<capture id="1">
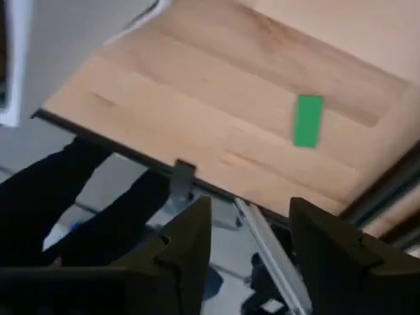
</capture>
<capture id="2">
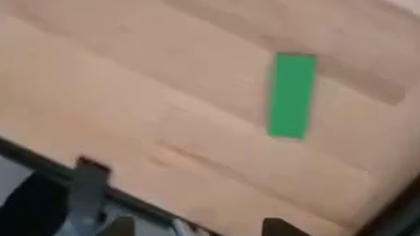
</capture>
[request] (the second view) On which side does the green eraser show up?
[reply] Right.
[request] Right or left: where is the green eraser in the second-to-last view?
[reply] Right.
